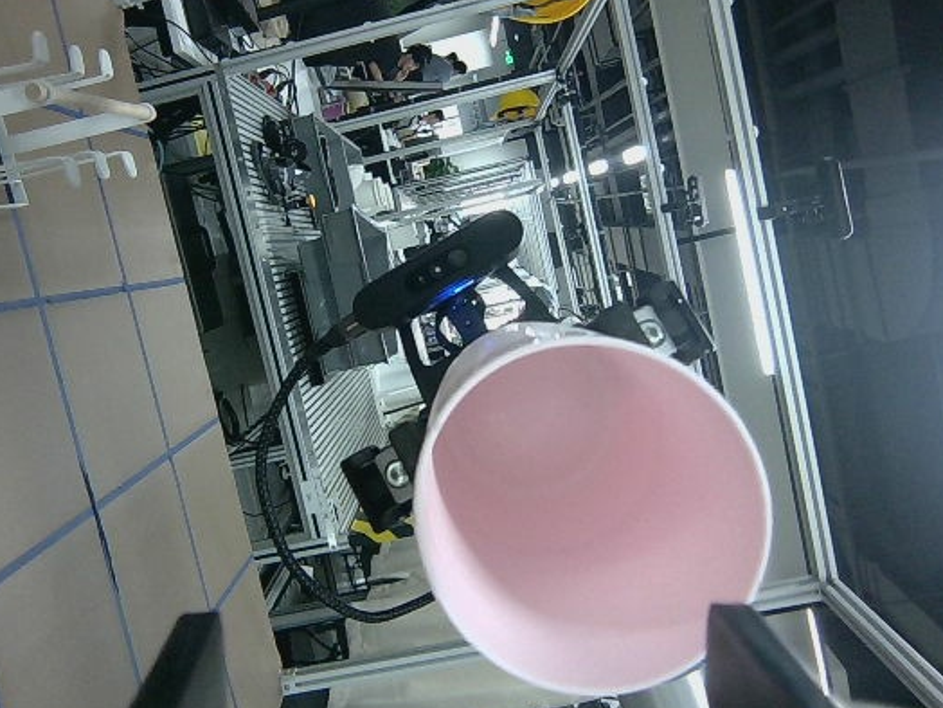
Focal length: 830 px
Still short of the small pale pink plastic tumbler after the jaws advance 300 mm straight ahead?
1. No
2. Yes
1
How far laterally do the gripper fingers have to travel to be aligned with the small pale pink plastic tumbler?
1. left: 56 mm
2. right: 56 mm
2
